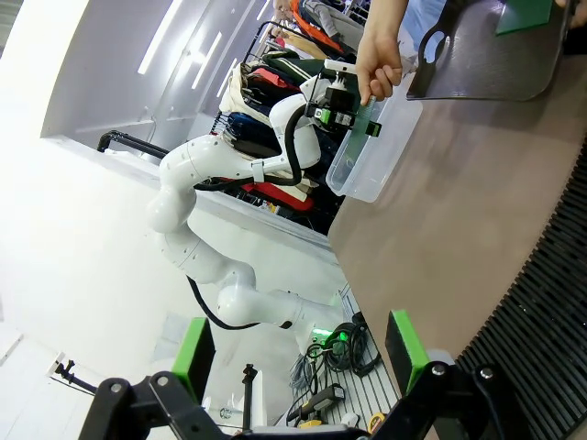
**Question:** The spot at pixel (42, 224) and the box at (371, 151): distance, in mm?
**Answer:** Around 2296 millimeters.

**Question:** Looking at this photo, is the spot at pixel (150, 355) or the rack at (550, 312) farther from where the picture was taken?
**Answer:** The spot at pixel (150, 355).

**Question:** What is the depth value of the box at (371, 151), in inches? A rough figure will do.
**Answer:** Around 30 inches.

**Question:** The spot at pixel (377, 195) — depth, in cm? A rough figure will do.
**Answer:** Around 83 centimeters.

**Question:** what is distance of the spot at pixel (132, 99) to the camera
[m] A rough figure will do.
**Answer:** Around 3.00 meters.

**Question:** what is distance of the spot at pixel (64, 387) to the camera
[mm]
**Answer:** Around 2127 millimeters.

